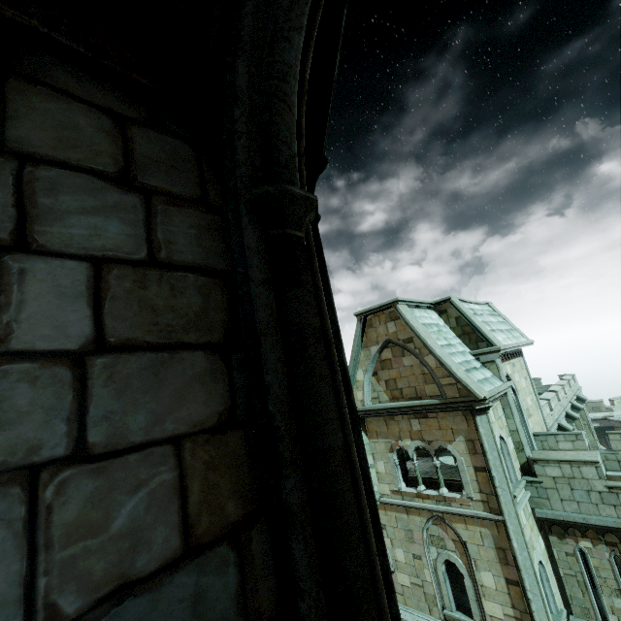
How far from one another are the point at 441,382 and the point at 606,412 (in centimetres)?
4395

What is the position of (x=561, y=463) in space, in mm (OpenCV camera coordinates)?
(9441, 5752, 11688)

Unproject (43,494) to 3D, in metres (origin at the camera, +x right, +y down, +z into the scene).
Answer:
(-0.65, 0.45, 0.76)

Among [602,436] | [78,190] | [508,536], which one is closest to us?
[78,190]

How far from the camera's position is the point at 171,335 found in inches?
43.1

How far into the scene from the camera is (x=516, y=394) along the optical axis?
15312 millimetres

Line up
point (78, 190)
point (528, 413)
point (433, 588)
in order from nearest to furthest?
1. point (78, 190)
2. point (433, 588)
3. point (528, 413)

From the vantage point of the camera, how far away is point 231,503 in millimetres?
1058

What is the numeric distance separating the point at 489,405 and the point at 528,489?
14.7ft

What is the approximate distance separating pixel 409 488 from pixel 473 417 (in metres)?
4.58

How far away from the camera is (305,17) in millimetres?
1468

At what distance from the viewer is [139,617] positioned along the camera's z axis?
2.67 feet

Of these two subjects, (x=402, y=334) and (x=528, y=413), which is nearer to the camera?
(x=402, y=334)

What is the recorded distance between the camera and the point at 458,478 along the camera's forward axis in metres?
14.6

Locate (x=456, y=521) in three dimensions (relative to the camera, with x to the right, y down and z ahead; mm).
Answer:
(5699, 8236, 12117)

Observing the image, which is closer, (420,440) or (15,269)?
(15,269)

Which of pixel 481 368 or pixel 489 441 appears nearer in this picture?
pixel 489 441

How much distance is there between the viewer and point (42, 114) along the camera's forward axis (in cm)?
101

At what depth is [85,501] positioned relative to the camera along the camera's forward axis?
808 mm

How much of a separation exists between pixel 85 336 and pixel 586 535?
17.0 m

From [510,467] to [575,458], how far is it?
85.2 inches

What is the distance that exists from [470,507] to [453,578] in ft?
22.0

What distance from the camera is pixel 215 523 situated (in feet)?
3.31
